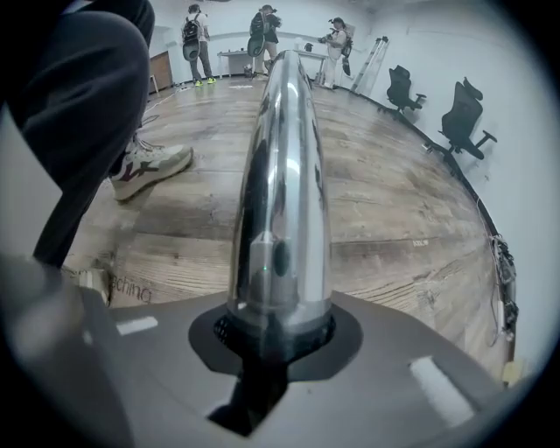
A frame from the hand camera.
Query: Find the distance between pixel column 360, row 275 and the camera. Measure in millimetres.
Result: I'd say 213 mm.
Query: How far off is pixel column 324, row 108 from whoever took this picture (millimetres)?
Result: Roughly 824 mm from the viewpoint.
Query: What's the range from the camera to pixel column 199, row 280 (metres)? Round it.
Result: The depth is 0.19 m.
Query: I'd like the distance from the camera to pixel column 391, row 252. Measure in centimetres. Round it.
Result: Looks like 24 cm.
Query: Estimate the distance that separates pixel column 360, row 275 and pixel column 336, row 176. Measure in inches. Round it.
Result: Roughly 11 in in a straight line.
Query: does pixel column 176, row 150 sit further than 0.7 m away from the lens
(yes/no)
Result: no
